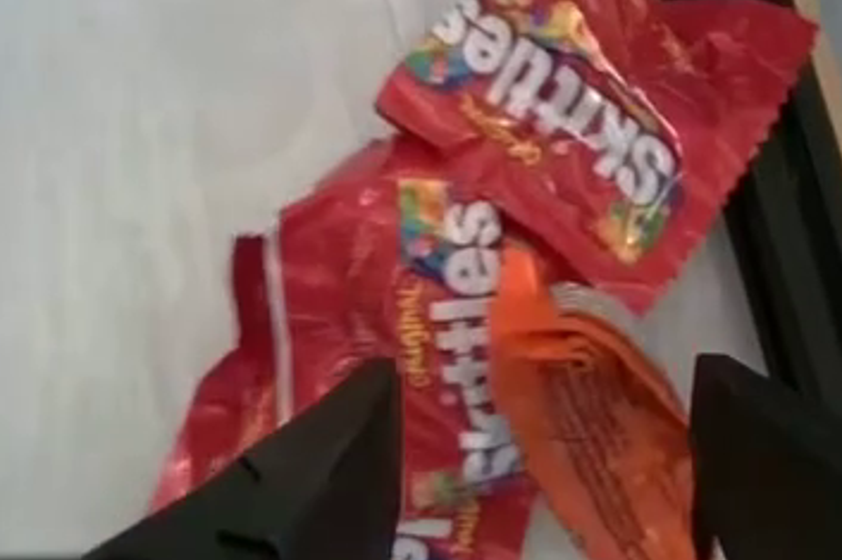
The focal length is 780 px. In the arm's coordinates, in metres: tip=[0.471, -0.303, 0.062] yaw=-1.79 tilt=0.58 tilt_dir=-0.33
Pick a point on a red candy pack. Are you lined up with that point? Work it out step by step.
Red candy pack: at (590, 94)
Where the gripper would land: (536, 409)
Error right in the image ≈ 0.011 m
Error up in the image ≈ 0.059 m
Image right, in the arm's axes = (cos(yaw), sin(yaw)) = (cos(-1.79), sin(-1.79)) = (-0.217, -0.976)
Image up, in the arm's axes = (-sin(yaw), cos(yaw)) = (0.976, -0.217)
Move = error right · image right + error up · image up = 0.011 · (-0.217, -0.976) + 0.059 · (0.976, -0.217) = (0.055, -0.024) m
New position = tip + move = (0.471, -0.303) + (0.055, -0.024) = (0.526, -0.327) m
Length of the move = √(0.055² + (-0.024)²) = 0.060 m
Lined up (within 0.02 m)? 0.060 ≥ 0.02, so no
